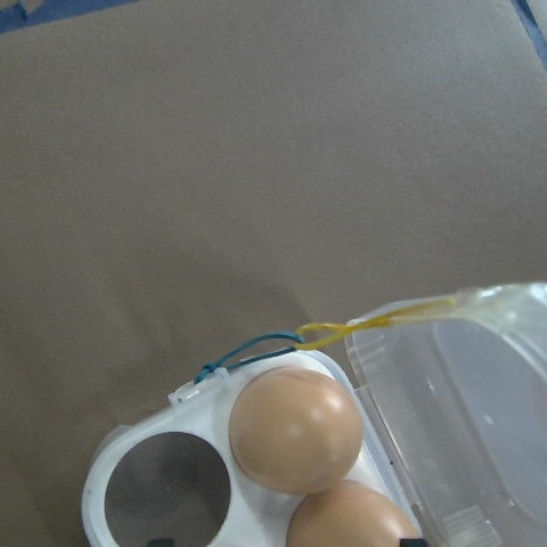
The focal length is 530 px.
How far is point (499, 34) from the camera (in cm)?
28.7
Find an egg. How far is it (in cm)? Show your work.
Position in the image: (296, 426)
Edges: (232, 413), (359, 449)
Size in the image = sqrt((359 - 232)^2 + (449 - 413)^2) = 132 px
True size ≈ 4.3 cm
Distance = focal length * true size / size in the image = 530 * 4.3 / 132 = 17.3 cm
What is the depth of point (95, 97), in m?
0.21
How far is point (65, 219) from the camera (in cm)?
20.4
